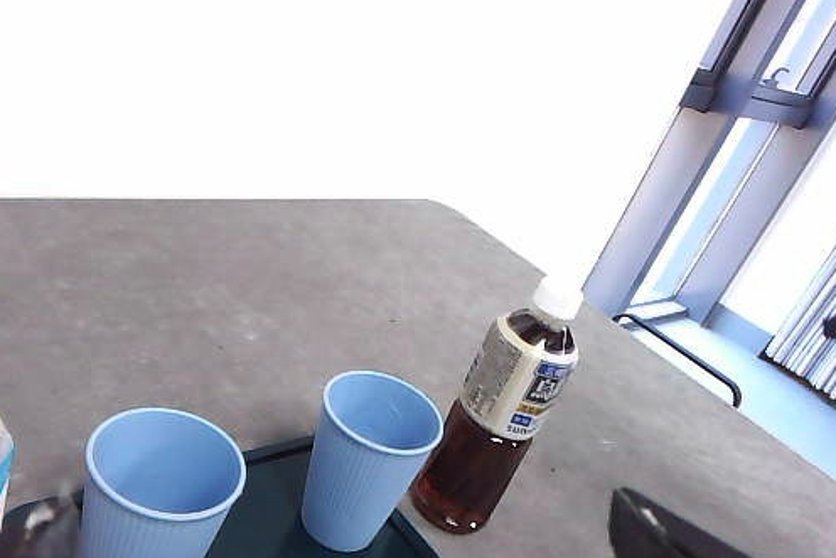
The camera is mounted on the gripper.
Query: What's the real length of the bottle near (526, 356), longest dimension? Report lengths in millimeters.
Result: 214 mm.
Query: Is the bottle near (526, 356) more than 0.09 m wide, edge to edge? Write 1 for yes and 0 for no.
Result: 0
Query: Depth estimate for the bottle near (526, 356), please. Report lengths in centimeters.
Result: 52 cm.
